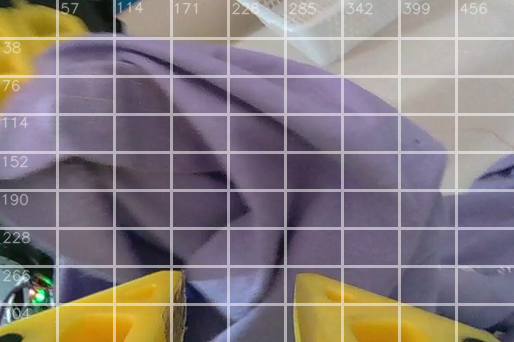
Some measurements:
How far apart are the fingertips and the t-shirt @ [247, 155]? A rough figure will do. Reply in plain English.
My estimate: 0.03 m.
